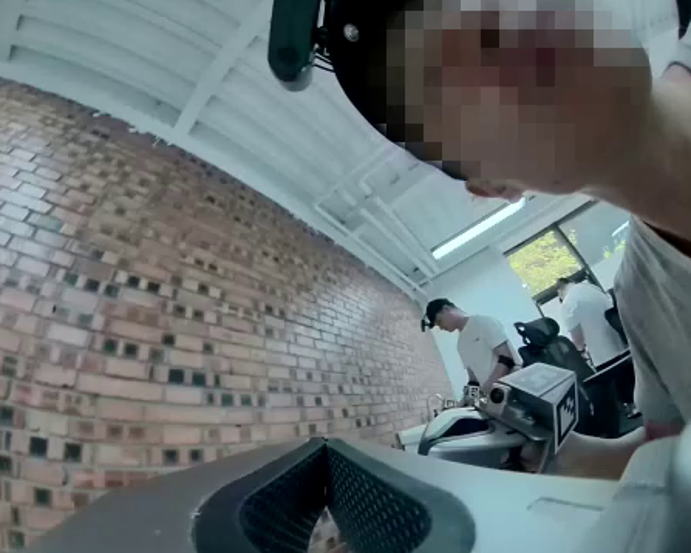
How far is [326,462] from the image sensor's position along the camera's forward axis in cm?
8.2

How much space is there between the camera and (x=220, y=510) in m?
0.037

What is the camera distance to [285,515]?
5.5cm

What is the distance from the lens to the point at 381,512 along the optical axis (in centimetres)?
5.4

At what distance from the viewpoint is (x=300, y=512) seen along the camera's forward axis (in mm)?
63

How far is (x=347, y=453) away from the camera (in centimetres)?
7.7

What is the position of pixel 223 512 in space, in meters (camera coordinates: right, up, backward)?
(-0.030, -0.061, -0.036)

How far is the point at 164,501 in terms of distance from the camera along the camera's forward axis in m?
0.034

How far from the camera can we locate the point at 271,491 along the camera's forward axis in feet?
0.175

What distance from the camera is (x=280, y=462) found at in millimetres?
68
